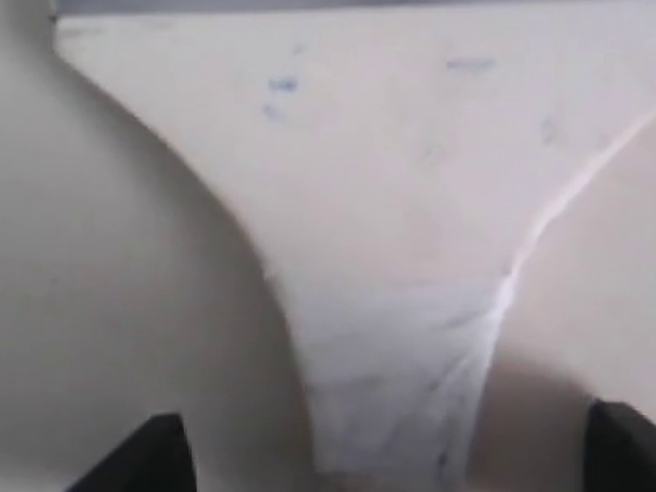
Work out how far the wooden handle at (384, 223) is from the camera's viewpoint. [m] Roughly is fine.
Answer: 0.11 metres
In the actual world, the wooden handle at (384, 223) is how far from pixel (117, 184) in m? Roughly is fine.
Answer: 0.04 metres
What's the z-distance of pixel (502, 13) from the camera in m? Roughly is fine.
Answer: 0.10 metres
